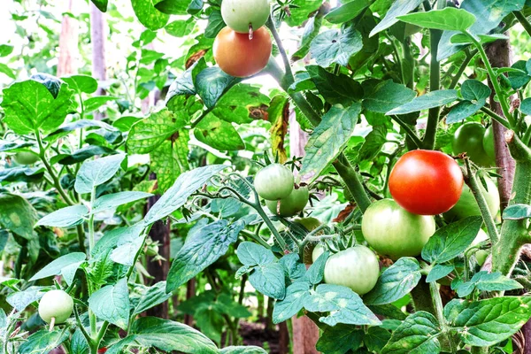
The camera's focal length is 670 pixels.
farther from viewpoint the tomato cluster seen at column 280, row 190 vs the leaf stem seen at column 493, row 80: the tomato cluster
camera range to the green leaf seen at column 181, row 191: 604mm
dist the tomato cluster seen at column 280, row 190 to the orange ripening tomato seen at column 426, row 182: 155mm
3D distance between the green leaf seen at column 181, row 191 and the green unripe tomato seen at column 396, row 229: 203mm
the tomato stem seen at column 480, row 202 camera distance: 608mm
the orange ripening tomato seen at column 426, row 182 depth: 594mm
